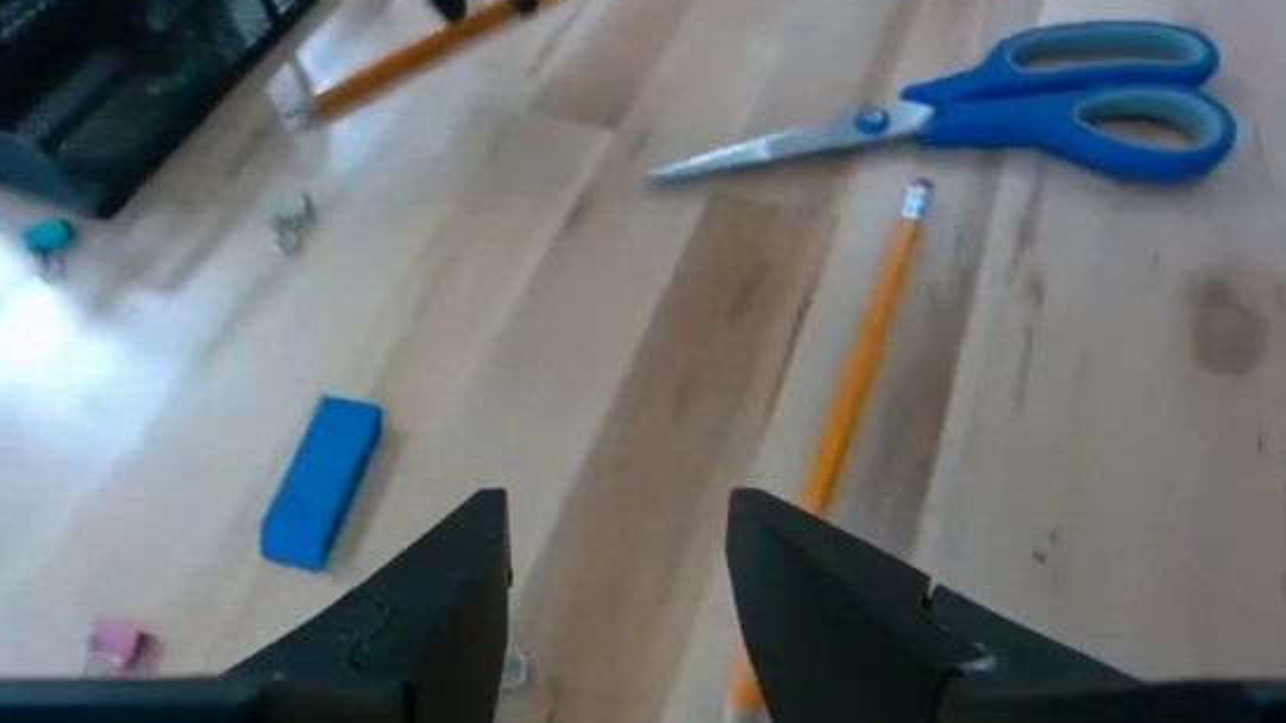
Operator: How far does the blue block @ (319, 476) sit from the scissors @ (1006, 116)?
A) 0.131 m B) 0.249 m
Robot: B
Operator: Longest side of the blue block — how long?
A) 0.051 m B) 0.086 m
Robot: A
